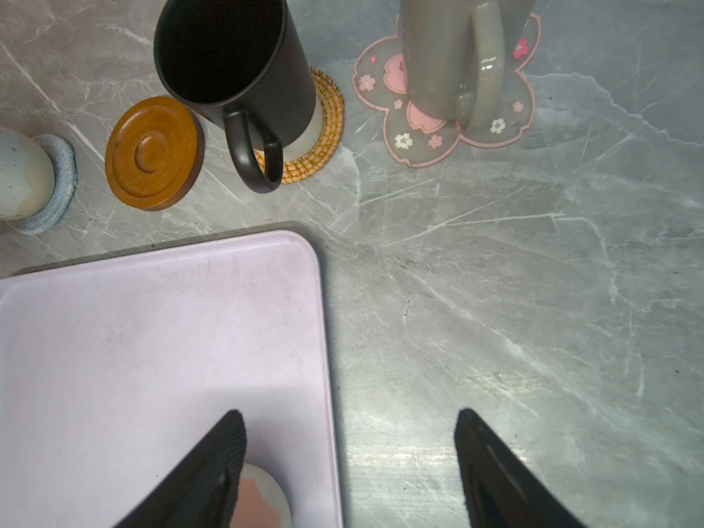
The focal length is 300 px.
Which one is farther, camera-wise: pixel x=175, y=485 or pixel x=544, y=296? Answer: Pixel x=544, y=296
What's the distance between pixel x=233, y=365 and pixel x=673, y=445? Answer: 32.3 cm
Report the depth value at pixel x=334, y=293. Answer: 25.4 cm
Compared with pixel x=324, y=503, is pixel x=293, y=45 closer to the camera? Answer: Yep
